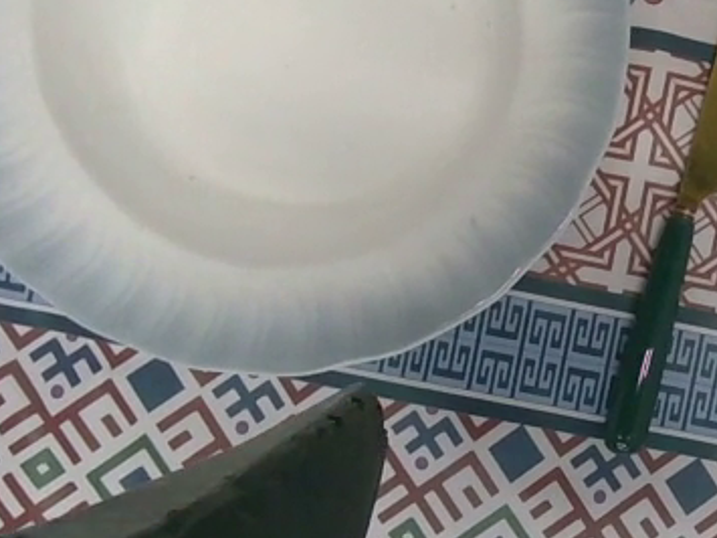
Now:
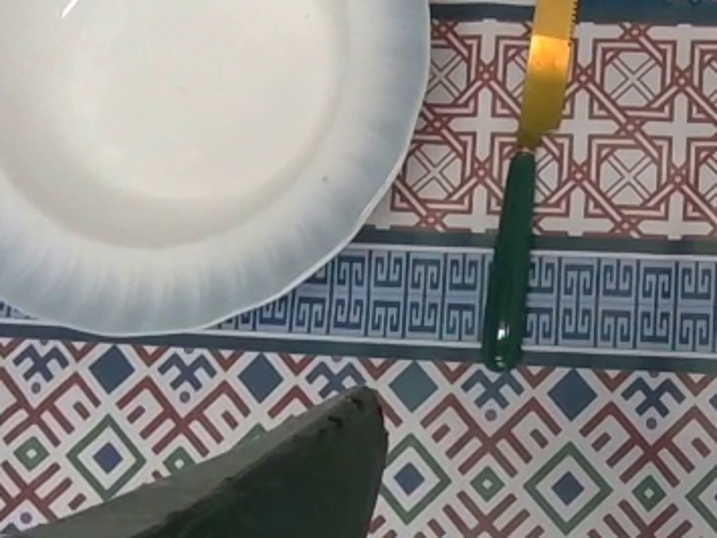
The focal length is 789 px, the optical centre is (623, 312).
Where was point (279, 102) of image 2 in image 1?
[407, 104]
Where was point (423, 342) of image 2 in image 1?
[534, 406]
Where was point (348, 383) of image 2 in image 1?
[441, 439]
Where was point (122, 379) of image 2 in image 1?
[167, 396]
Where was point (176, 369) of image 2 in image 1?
[235, 393]
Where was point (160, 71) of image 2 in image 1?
[263, 40]
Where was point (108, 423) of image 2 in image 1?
[143, 445]
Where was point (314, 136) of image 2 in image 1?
[447, 155]
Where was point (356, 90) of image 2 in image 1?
[523, 120]
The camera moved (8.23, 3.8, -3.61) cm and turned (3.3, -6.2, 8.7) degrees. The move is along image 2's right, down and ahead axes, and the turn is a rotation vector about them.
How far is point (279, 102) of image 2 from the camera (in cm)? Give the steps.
Same point in image 1: (407, 104)
Lens distortion: small
Corrected for the turn = (407, 104) rotated by (-3.3, 6.2, -8.7) degrees = (474, 184)
Shift in x = 474 − 279 = 195 px
Pixels from centre = 474 − 623 = -149 px
Depth = (focal length × move right − pixels from centre × move ahead) / shift = (789 × 8.23 − (-149) × (-3.61)) / 195 = (6493.47 − 537.89) / 195 = 5955.58 / 195 = 30.5 cm
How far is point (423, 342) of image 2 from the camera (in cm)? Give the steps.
Same point in image 1: (534, 406)
Lens distortion: small
Corrected for the turn = (534, 406) rotated by (-3.3, 6.2, -8.7) degrees = (638, 458)
Shift in x = 638 − 423 = 215 px
Pixels from centre = 638 − 623 = 15 px
Depth = (focal length × move right − pixels from centre × move ahead) / shift = (789 × 8.23 − 15 × (-3.61)) / 215 = (6493.47 − (-54.15)) / 215 = 6547.62 / 215 = 30.5 cm
